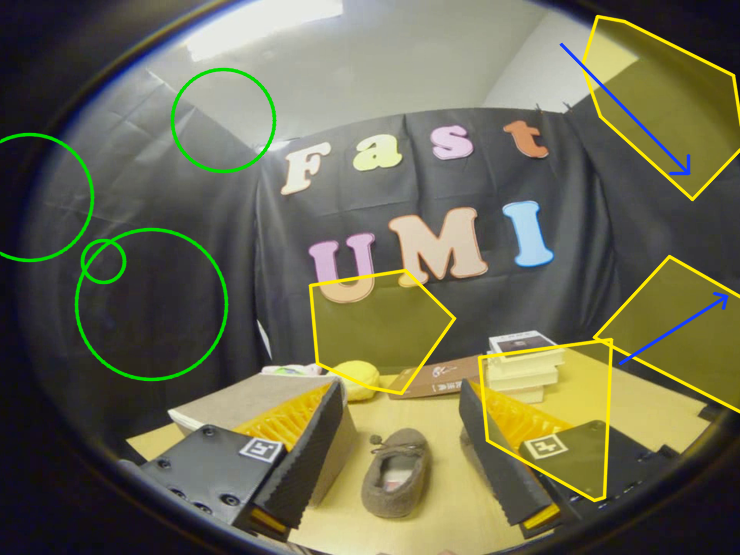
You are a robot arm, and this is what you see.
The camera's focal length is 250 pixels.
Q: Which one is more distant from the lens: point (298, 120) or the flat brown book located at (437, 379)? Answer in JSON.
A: {"result": "point (298, 120)"}
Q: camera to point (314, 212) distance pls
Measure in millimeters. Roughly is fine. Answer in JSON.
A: {"result_mm": 1167}
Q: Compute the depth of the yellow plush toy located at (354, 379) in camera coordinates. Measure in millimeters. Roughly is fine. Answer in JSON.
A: {"result_mm": 628}
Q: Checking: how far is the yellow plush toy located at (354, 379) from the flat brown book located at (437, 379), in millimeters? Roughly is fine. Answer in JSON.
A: {"result_mm": 221}
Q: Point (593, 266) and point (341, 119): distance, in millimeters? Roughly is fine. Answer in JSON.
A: {"result_mm": 1572}
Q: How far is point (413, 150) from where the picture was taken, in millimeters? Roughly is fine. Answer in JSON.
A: {"result_mm": 1066}
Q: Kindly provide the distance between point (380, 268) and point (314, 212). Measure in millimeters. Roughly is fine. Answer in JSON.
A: {"result_mm": 461}
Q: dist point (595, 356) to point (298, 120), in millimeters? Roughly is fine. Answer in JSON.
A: {"result_mm": 2103}
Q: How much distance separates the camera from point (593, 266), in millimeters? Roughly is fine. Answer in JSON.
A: {"result_mm": 774}
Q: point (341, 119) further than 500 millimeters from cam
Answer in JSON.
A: {"result": true}
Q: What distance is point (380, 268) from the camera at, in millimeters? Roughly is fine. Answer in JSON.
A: {"result_mm": 1062}
